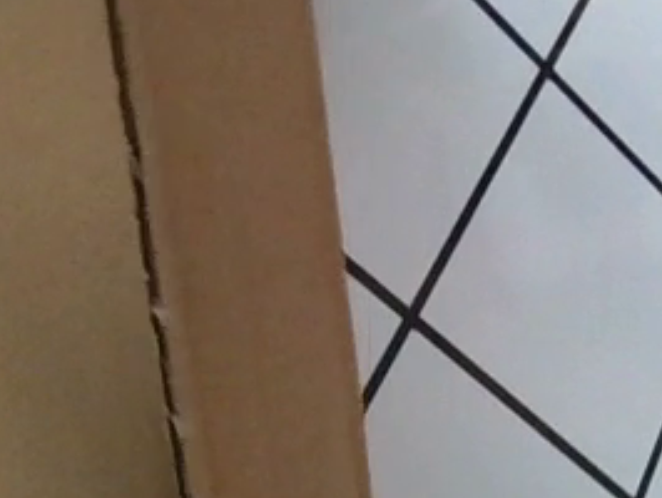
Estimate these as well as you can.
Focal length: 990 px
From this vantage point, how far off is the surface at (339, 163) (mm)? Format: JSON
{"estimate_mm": 269}
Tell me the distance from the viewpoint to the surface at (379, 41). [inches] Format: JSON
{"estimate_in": 11.1}
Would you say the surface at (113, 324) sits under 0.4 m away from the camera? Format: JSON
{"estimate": true}
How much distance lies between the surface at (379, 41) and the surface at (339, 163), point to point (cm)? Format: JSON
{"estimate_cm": 4.1}
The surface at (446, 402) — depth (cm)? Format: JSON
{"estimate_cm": 27.2}
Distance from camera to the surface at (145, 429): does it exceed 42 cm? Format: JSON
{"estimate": false}
